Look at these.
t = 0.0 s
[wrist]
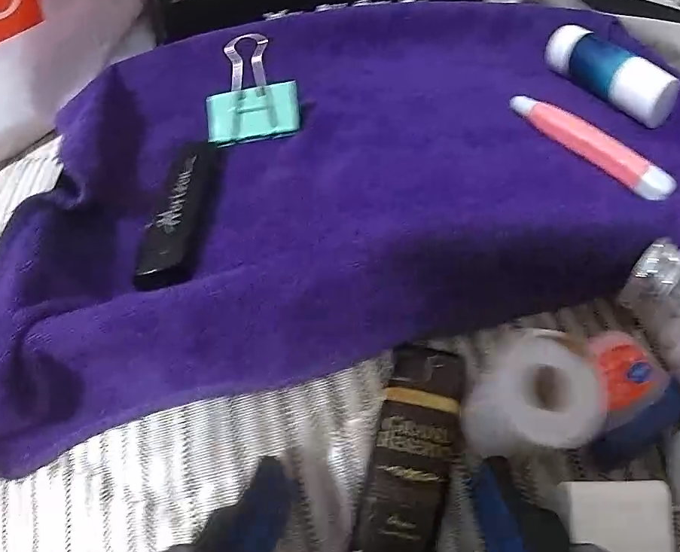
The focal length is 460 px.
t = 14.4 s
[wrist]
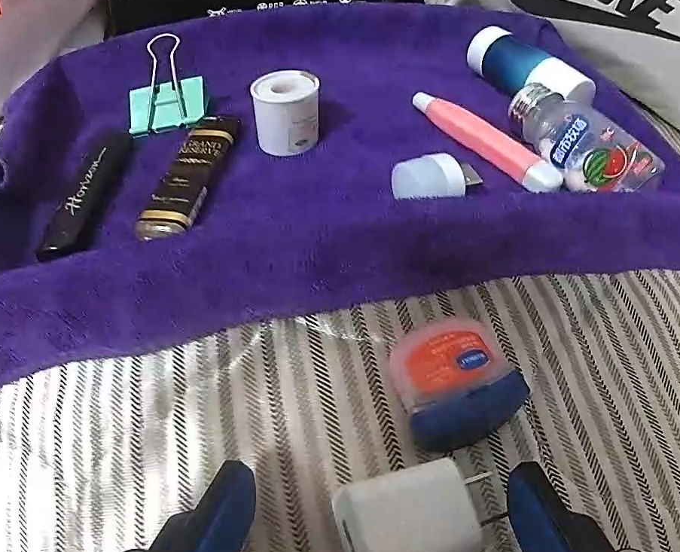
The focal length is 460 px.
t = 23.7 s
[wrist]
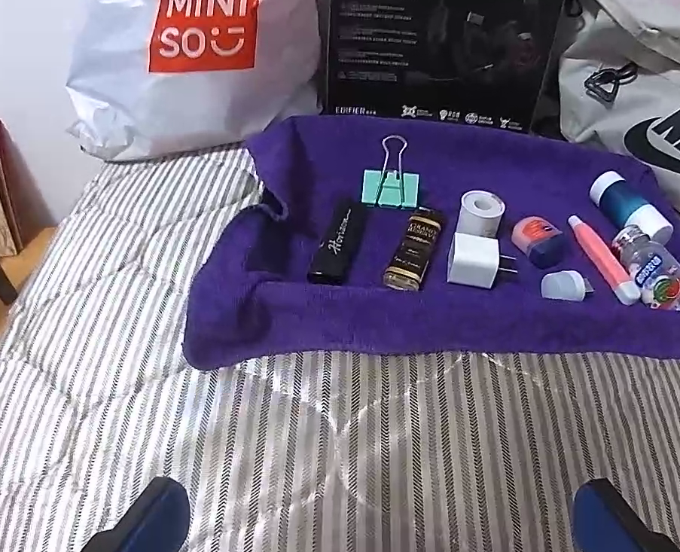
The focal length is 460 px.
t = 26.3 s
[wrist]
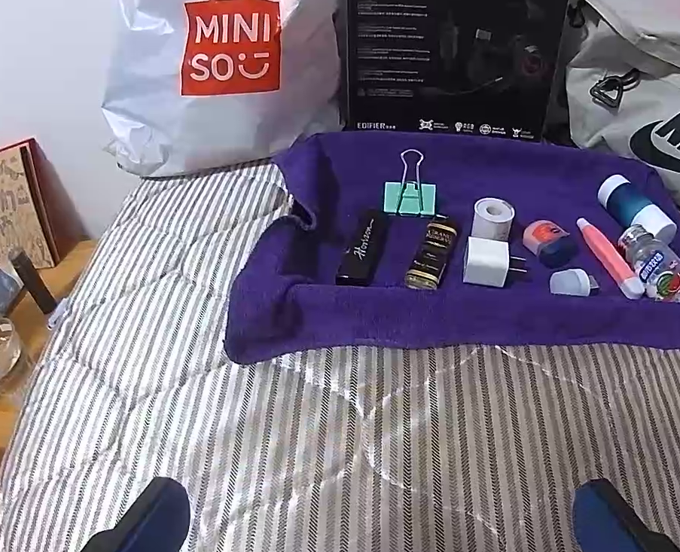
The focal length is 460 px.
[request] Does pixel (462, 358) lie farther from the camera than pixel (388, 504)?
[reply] yes
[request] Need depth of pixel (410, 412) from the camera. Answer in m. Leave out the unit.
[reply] 0.252
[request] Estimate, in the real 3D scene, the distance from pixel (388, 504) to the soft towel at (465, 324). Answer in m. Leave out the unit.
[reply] 0.115
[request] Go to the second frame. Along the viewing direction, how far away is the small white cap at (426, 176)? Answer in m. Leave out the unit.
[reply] 0.168
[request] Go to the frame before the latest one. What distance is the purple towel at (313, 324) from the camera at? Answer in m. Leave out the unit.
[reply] 0.248
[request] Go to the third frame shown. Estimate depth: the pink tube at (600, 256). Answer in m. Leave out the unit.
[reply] 0.297
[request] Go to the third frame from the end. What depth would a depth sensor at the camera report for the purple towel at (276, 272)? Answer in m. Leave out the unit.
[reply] 0.139
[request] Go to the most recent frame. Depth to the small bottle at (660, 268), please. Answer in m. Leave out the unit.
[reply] 0.282
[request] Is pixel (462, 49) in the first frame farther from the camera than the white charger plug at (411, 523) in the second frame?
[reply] yes
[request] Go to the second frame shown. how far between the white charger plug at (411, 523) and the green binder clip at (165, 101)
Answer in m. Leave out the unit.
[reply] 0.223
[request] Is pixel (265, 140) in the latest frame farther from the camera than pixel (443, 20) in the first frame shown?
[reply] yes
